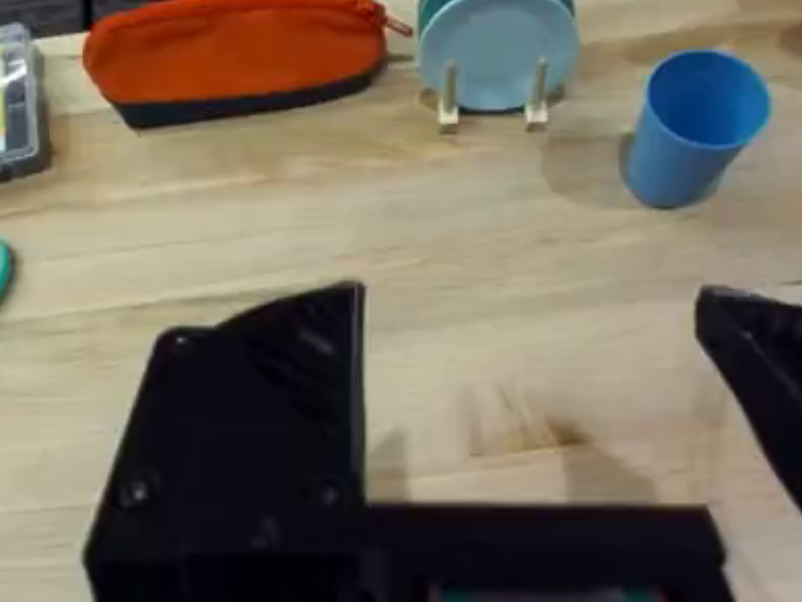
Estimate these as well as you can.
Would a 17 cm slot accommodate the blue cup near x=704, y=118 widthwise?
Yes.

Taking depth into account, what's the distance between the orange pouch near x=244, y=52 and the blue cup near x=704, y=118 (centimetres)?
33.8 cm.

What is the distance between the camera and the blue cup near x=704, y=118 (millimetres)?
523 mm.

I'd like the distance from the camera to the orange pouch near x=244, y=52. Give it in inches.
22.6 in.

